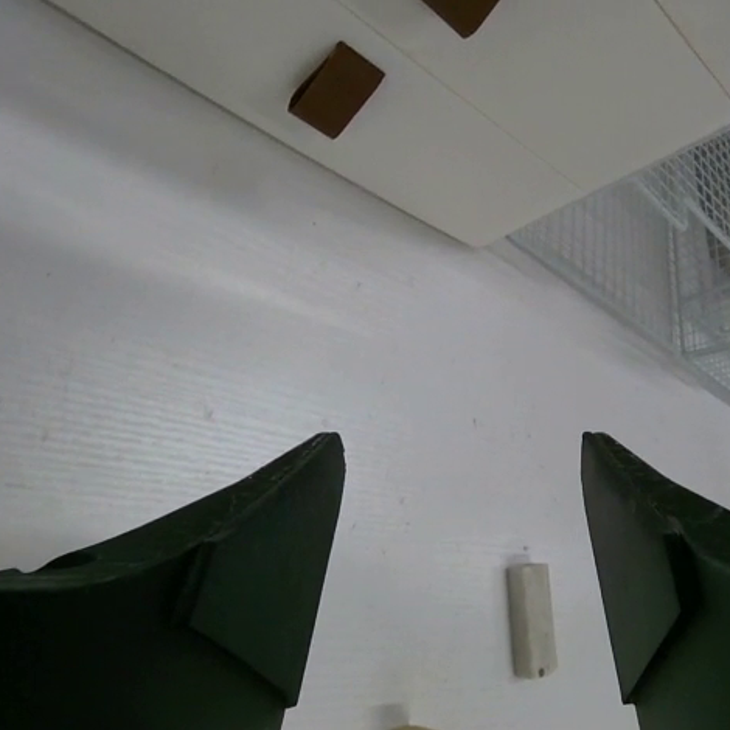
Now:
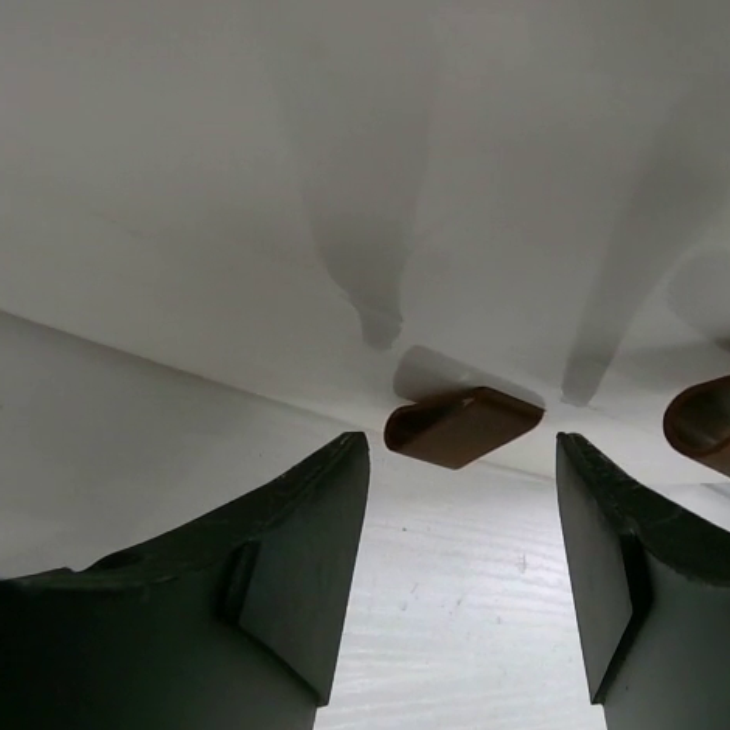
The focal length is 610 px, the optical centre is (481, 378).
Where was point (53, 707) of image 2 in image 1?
on the gripper
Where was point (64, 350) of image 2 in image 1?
[77, 36]
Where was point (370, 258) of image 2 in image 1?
out of view
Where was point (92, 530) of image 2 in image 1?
[99, 145]
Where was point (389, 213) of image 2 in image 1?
out of view
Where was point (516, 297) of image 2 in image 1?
out of view
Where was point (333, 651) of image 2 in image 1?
on the gripper
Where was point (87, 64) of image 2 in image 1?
out of view
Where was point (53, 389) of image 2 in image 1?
[71, 56]
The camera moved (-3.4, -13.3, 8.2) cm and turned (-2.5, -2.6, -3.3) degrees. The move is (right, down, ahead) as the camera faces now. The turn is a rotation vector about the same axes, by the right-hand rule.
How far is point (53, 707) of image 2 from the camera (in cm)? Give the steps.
In image 1: it moves with the camera, so can't triangulate
Estimated depth ≈ 4.7 cm
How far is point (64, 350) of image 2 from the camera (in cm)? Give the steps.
In image 1: (77, 36)
Lens distortion: small
Without the rotation = (77, 36) rotated by (2.5, 2.6, 3.3) degrees = (127, -12)
Parallax in y = -12 − 350 = -362 px
Pixels from centre = -12 − 378 = -390 px
Depth = (focal length × move down − pixels from centre × move ahead) ÷ parallax = (610 × (-13.3) − (-390) × 8.2) ÷ (-362) = (-8113 − (-3198)) ÷ (-362) = -4915 ÷ (-362) = 13.6 cm
